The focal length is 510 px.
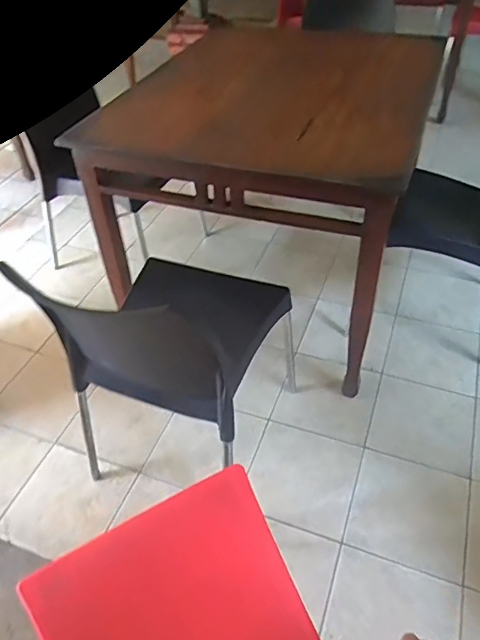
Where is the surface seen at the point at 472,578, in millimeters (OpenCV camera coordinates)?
(563, 627, 1229)

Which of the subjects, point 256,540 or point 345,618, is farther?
point 345,618

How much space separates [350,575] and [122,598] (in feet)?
2.170

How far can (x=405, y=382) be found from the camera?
5.347 ft

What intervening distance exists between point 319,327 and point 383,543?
2.554 feet

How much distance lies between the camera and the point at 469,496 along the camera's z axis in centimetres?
136.6

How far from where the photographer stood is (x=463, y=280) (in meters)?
1.931

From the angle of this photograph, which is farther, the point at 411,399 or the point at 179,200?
the point at 411,399

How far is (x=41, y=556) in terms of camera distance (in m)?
1.293

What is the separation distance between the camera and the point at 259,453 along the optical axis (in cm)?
145.2

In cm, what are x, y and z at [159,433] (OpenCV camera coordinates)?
(-24.9, 35.1, 157.3)

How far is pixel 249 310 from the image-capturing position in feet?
4.326

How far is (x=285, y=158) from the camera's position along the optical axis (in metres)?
1.218

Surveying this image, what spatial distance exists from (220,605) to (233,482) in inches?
8.35

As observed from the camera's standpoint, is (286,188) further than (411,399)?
No

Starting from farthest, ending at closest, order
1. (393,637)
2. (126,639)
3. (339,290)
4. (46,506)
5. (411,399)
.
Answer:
(339,290) > (411,399) > (46,506) > (393,637) > (126,639)

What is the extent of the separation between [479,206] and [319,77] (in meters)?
0.617

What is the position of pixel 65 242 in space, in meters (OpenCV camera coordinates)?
(-0.786, -0.347, 2.279)

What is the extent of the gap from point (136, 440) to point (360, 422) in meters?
0.688

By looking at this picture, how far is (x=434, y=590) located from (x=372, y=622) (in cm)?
17.2

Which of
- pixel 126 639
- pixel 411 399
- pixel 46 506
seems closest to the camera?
pixel 126 639

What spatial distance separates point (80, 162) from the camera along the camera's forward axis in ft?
4.295

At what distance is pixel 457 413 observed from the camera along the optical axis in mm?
1533
